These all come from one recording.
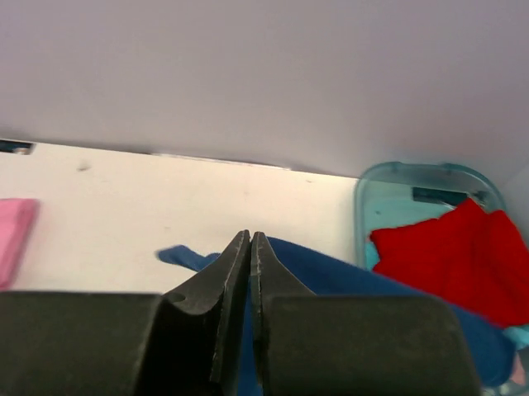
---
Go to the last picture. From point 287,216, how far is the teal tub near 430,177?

28.7 cm

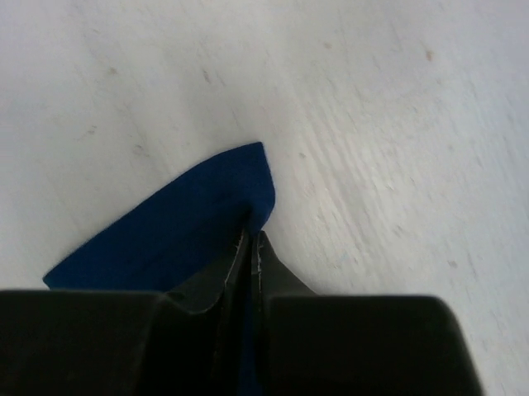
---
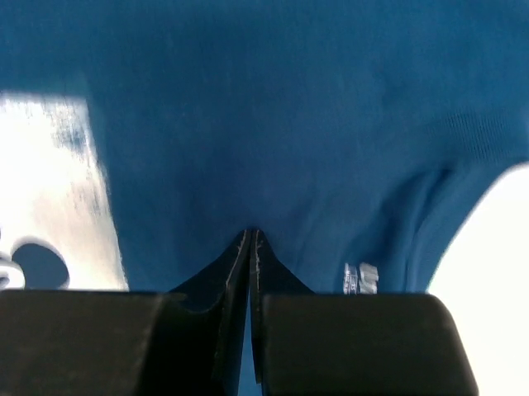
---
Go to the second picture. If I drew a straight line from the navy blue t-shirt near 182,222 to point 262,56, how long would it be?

8.1 cm

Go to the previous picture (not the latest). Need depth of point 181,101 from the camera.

13.9 cm

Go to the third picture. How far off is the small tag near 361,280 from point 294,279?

7.5 cm

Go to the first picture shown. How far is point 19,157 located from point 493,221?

99.9 cm

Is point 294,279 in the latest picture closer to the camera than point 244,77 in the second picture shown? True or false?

true

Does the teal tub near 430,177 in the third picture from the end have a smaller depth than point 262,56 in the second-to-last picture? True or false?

false

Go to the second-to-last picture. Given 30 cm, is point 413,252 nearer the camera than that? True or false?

true

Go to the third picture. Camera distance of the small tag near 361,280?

15.6 cm

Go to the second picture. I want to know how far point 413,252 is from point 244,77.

11.0 cm

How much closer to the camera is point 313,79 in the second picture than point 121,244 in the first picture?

50.7 cm

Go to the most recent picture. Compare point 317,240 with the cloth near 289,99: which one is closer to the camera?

the cloth near 289,99

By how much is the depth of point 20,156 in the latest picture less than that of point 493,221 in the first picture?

40.1 cm

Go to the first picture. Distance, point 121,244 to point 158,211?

9.6 cm

